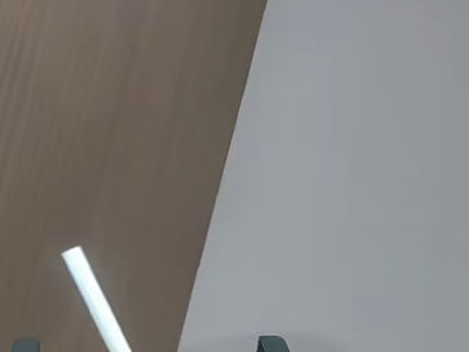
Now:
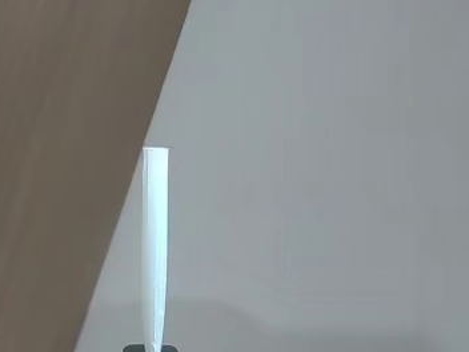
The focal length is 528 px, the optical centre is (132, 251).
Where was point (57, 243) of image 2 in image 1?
[134, 291]
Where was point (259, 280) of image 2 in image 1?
[336, 315]
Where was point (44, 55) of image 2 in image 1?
[98, 140]
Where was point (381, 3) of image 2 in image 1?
[433, 36]
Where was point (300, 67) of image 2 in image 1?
[358, 107]
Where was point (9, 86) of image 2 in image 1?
[68, 170]
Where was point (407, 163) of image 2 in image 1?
out of view
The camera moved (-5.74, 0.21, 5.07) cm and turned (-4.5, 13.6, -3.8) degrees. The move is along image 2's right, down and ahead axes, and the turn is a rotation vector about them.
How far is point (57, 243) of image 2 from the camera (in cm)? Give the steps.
Same point in image 1: (134, 291)
Lens distortion: small
Corrected for the turn = (134, 291) rotated by (4.5, -13.6, 3.8) degrees = (5, 246)
Shift in x = 5 - 57 = -52 px
Pixels from centre = 5 - 132 = -127 px
Depth = (focal length * move right - pixels from centre * move ahead) / shift = (528 * (-5.74) - (-127) * 5.07) / (-52) = (-3030.72 - (-643.89)) / (-52) = -2386.83 / (-52) = 45.9 cm
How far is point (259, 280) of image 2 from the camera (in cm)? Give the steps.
Same point in image 1: (336, 315)
Lens distortion: small
Corrected for the turn = (336, 315) rotated by (4.5, -13.6, 3.8) degrees = (198, 279)
Shift in x = 198 - 259 = -61 px
Pixels from centre = 198 - 132 = 66 px
Depth = (focal length * move right - pixels from centre * move ahead) / shift = (528 * (-5.74) - 66 * 5.07) / (-61) = (-3030.72 - 334.62) / (-61) = -3365.34 / (-61) = 55.2 cm
